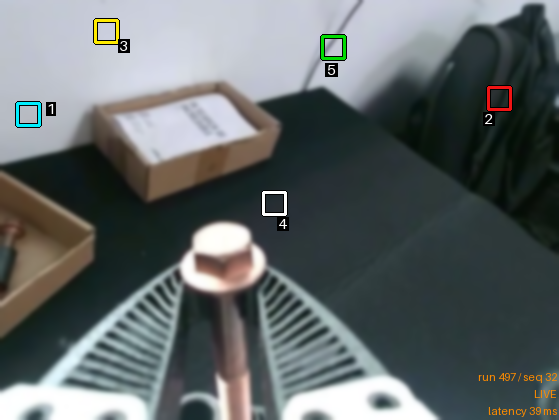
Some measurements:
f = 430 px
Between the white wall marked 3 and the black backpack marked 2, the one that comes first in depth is the white wall.
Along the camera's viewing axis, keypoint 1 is 0.413 m out.
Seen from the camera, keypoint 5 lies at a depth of 0.711 m.
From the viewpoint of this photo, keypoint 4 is 0.504 m away.
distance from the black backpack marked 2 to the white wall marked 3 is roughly 0.751 m
